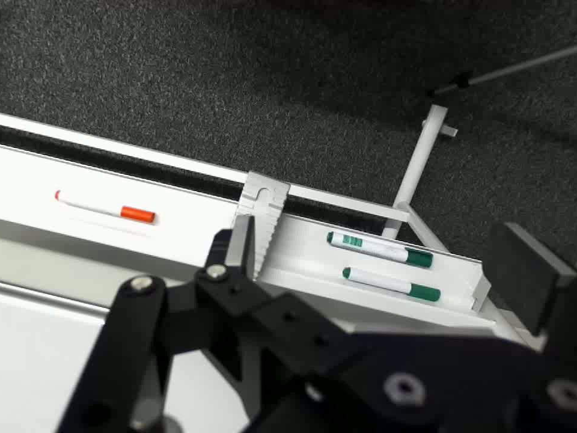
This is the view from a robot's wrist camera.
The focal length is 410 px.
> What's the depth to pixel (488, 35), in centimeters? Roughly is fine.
Roughly 110 cm
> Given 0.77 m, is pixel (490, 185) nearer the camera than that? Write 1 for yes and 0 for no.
0
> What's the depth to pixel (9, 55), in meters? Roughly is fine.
Roughly 1.13 m
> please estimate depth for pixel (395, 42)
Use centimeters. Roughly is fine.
Roughly 111 cm
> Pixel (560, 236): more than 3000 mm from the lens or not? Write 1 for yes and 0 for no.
0
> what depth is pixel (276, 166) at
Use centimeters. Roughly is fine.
Roughly 122 cm
